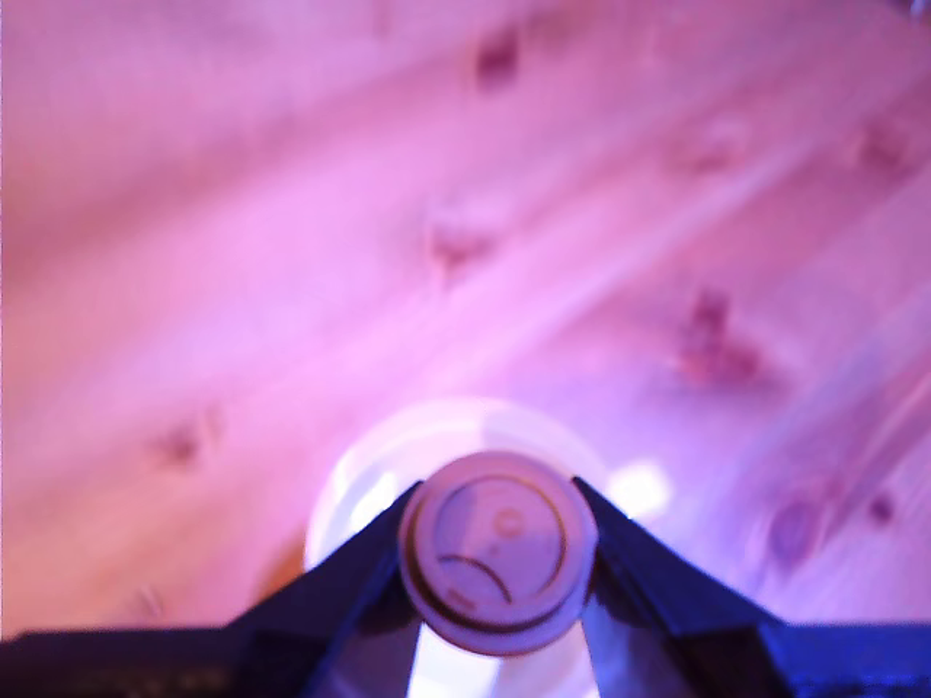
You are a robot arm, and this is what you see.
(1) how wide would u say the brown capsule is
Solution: About 30 mm.
